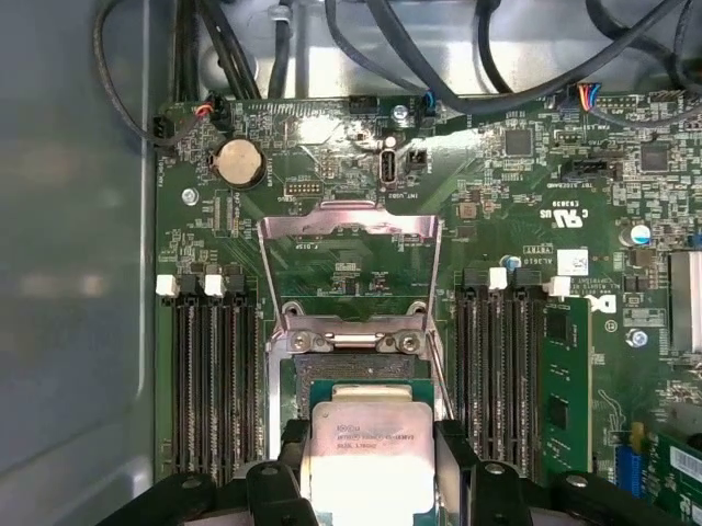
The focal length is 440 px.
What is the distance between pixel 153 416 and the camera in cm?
19.4

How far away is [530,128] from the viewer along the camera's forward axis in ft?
0.622

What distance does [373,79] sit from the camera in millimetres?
207

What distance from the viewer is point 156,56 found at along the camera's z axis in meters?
0.199

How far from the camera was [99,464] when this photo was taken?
0.522ft

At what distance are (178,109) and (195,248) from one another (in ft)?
0.212

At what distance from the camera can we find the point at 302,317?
7.47 inches

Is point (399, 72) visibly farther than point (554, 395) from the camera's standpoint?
Yes

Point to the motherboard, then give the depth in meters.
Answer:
[516,197], 0.189 meters

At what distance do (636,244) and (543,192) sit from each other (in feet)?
0.147

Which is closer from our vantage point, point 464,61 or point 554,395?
point 554,395

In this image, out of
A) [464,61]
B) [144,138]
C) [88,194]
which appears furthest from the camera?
[464,61]

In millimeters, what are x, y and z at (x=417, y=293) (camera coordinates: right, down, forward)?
(30, 11, 190)

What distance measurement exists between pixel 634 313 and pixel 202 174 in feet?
0.654

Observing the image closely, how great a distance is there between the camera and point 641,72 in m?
0.199

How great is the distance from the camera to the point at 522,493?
9.8 cm

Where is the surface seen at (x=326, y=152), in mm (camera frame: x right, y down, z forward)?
(-10, -51, 194)

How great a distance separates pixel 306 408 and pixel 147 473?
3.05 inches
